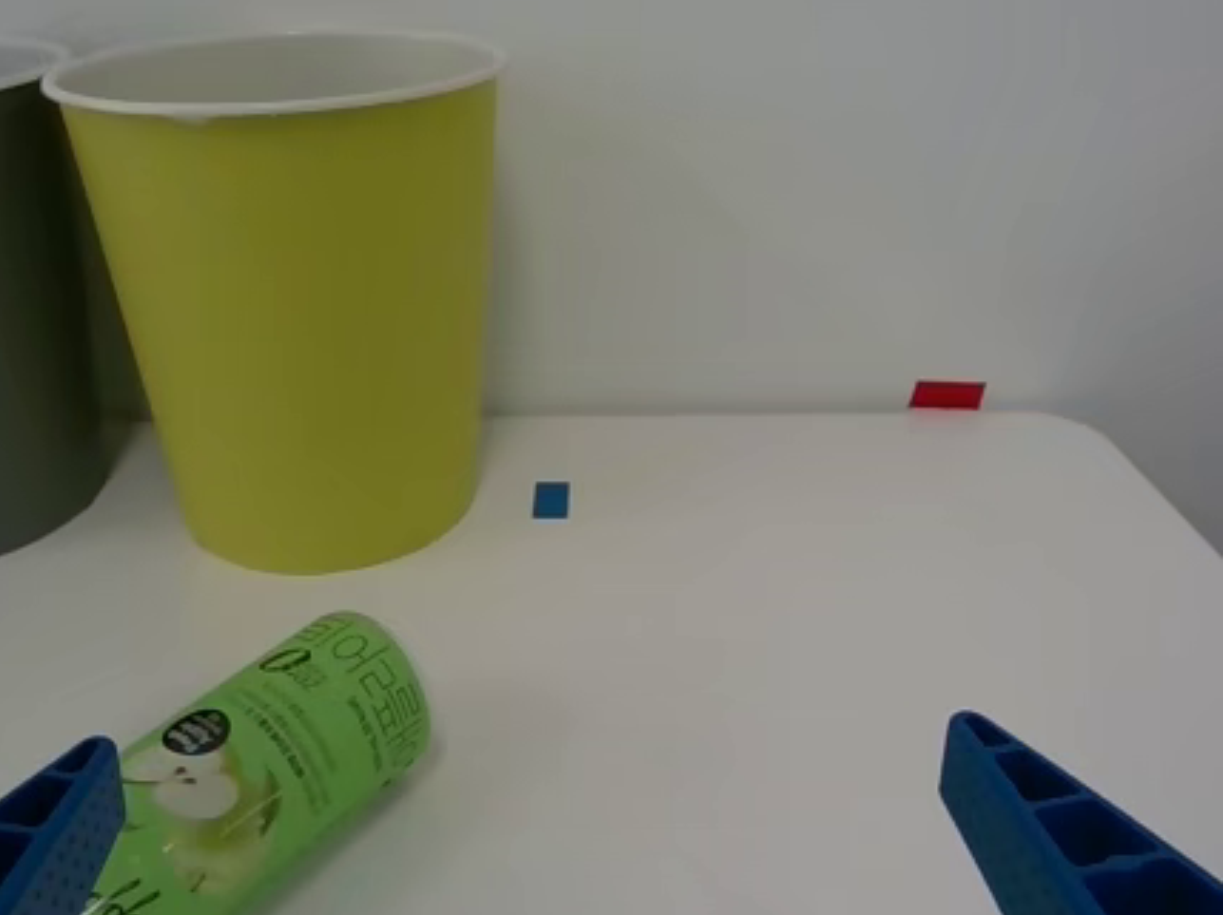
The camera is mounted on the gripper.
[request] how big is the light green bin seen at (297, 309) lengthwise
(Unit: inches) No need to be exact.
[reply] 11in end to end.
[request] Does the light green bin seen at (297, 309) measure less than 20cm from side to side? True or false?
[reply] True
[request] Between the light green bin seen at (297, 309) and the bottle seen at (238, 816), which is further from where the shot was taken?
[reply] I'd go with the light green bin.
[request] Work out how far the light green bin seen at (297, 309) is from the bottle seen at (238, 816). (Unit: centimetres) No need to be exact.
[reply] It's about 21cm.
